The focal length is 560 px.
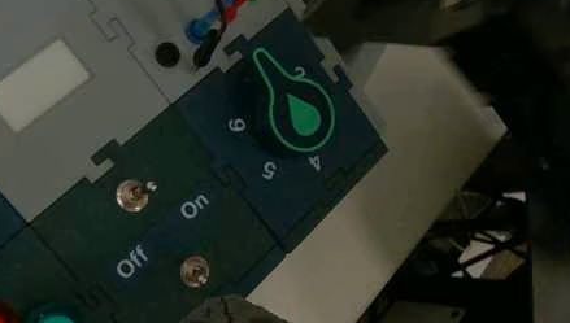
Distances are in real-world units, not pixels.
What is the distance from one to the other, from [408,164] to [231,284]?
0.788 feet

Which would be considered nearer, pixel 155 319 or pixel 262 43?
pixel 155 319

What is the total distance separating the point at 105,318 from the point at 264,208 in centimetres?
10.8

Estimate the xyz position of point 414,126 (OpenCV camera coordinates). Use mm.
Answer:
(107, -28, 507)

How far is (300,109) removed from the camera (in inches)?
12.55

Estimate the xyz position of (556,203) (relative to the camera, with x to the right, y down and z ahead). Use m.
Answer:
(0.186, 0.031, 0.427)

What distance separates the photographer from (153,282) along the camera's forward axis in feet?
0.93

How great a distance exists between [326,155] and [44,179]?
0.17 m

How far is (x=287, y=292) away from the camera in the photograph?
1.373ft

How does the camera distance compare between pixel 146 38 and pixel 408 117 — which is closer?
pixel 146 38

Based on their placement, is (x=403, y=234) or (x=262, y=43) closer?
(x=262, y=43)

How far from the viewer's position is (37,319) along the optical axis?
0.25 meters

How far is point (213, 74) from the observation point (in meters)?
0.32

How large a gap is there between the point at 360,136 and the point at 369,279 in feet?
0.49

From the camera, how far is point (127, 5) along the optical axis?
0.30 m

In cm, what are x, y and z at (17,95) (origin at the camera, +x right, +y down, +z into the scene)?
(-13.0, -3.3, 26.2)

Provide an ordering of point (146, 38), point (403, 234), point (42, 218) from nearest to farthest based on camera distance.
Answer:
1. point (42, 218)
2. point (146, 38)
3. point (403, 234)

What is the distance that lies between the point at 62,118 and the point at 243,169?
0.10m

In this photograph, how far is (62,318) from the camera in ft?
0.83

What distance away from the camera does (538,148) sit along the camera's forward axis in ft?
1.37

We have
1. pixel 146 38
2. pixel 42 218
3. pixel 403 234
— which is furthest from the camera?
pixel 403 234

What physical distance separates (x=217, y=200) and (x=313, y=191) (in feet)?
0.20

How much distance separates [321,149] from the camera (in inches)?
13.67
